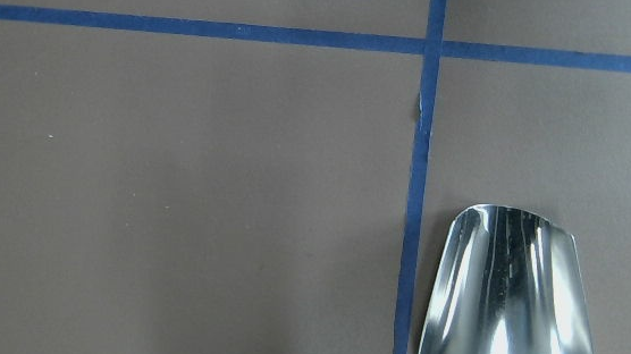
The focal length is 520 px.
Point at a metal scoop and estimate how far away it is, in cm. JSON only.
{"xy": [502, 330], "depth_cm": 30.9}
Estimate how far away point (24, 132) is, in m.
0.348
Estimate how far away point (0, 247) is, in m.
0.351
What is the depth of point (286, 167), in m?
0.334
